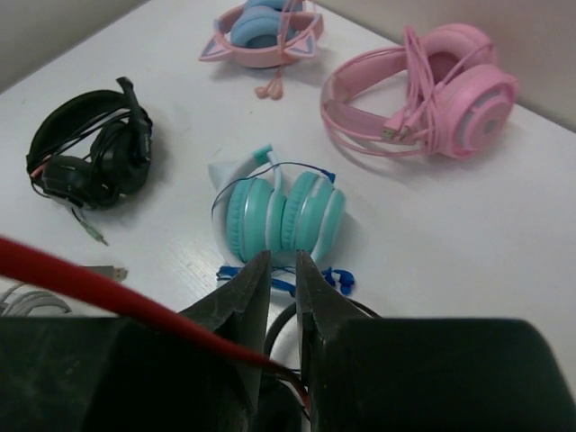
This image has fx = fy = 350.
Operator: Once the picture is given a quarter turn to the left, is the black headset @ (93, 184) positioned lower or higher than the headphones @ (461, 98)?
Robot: lower
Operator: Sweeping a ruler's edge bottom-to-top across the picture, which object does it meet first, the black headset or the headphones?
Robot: the black headset
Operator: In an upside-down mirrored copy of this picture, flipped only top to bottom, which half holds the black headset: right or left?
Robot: left
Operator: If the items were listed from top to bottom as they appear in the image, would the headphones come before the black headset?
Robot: yes
